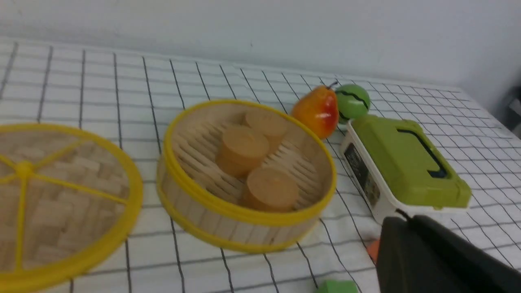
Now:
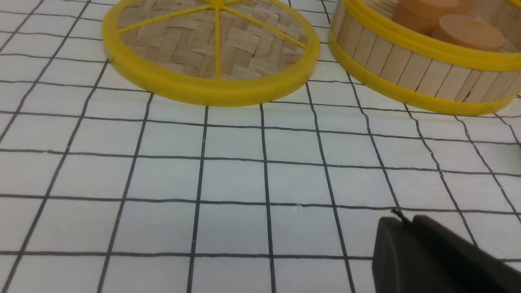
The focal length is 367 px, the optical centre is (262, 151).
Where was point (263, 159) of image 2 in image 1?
out of view
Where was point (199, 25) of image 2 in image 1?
[0, 201]
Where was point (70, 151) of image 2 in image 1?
out of view
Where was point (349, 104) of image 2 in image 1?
[168, 261]
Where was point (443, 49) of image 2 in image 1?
[245, 214]
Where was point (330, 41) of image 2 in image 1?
[156, 180]
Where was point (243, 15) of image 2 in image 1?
[55, 179]
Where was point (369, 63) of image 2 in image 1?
[188, 215]
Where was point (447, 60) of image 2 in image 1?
[249, 221]
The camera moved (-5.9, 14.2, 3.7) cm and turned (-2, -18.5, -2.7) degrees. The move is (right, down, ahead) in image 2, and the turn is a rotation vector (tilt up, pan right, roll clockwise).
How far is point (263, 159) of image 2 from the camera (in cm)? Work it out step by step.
Match in image 1: out of view, so can't triangulate
Estimated depth ≈ 28.7 cm
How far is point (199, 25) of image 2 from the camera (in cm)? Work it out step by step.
Match in image 1: (0, 201)
Lens distortion: small
Corrected for the turn = (0, 201) rotated by (2, 18.5, 2.7) degrees = (149, 173)
Disparity in y = 173 − 25 = 148 px
Pixels from centre = 173 − 151 = 22 px
Depth = (focal length × move down − pixels from centre × move ahead) ÷ disparity = (367 × 14.2 − 22 × 3.7) ÷ 148 = (5211.4 − 81.4) ÷ 148 = 5130 ÷ 148 = 34.7 cm
